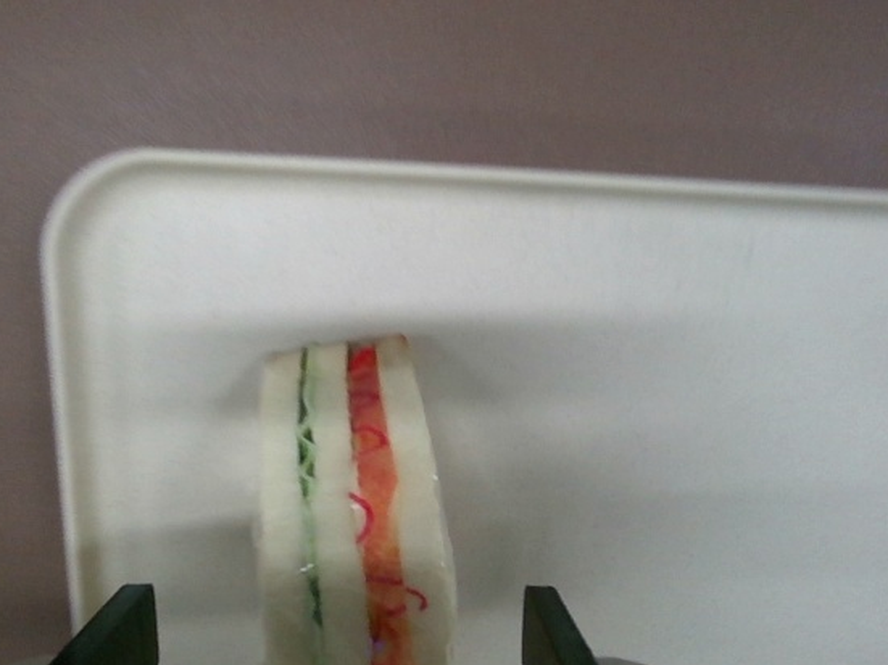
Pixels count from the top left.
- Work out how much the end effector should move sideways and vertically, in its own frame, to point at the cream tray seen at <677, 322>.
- right: 4.4 in, up: 2.7 in
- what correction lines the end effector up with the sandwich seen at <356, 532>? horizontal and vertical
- right: 0.1 in, up: 0.8 in
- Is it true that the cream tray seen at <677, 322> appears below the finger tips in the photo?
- no
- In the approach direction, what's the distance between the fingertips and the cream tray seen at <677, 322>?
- 2.6 in
